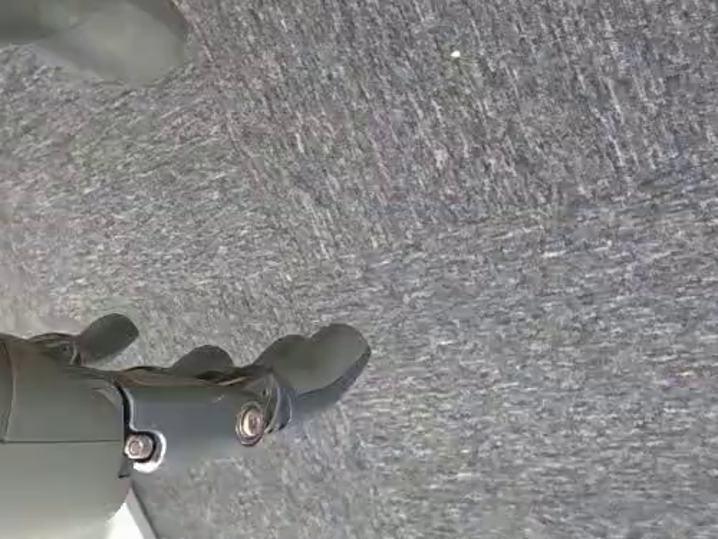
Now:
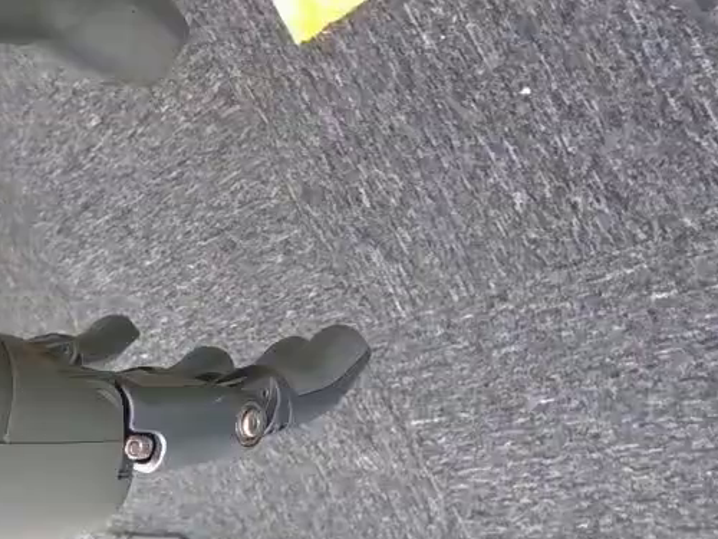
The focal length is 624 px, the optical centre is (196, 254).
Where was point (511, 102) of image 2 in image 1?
[442, 64]
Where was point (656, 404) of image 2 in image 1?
[537, 350]
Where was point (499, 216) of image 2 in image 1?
[420, 171]
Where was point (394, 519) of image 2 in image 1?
[305, 441]
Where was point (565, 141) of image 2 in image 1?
[485, 106]
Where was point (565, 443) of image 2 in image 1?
[458, 380]
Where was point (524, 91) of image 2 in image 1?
[454, 54]
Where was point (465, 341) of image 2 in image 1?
[381, 285]
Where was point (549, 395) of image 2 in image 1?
[448, 338]
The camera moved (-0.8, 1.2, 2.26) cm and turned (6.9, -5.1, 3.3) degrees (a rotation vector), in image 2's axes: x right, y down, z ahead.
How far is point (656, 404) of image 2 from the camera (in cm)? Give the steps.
Match in image 1: (537, 350)
Lens distortion: too large to triangulate
Estimated depth ≈ 54.7 cm
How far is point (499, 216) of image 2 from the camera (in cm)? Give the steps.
Match in image 1: (420, 171)
Lens distortion: small
Corrected for the turn = (420, 171) rotated by (-6.9, 5.1, -3.3) degrees = (479, 230)
Disparity in x = 479 - 499 = -20 px
Pixels from centre = 479 - 196 = 283 px
Depth = (focal length · move right - pixels from centre · move ahead) / disparity = (624 · (-0.8) - 283 · 2.26) / (-20) = (-499.2 - 639.58) / (-20) = -1138.78 / (-20) = 56.9 cm
